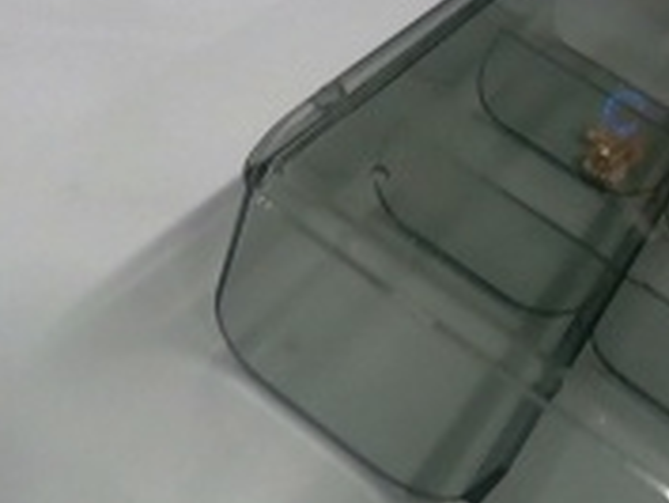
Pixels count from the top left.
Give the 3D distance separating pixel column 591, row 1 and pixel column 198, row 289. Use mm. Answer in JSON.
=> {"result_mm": 167}
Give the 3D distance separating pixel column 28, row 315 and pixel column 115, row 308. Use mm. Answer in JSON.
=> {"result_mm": 18}
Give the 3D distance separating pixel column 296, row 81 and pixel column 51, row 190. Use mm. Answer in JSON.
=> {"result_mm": 82}
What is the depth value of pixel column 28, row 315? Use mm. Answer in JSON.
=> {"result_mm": 158}
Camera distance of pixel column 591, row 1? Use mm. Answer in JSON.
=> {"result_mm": 270}
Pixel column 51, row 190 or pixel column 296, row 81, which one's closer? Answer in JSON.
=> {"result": "pixel column 51, row 190"}
